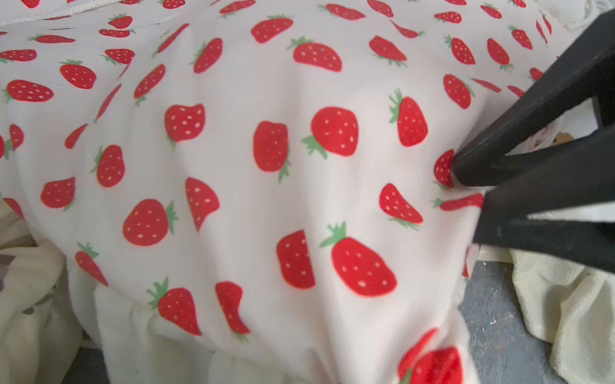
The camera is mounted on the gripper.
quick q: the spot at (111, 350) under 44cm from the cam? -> Yes
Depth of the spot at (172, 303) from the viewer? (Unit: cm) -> 14.4cm
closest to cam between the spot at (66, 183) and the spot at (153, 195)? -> The spot at (153, 195)
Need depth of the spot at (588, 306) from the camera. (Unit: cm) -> 27.7cm
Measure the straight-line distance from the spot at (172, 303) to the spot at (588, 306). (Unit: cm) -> 31.1cm
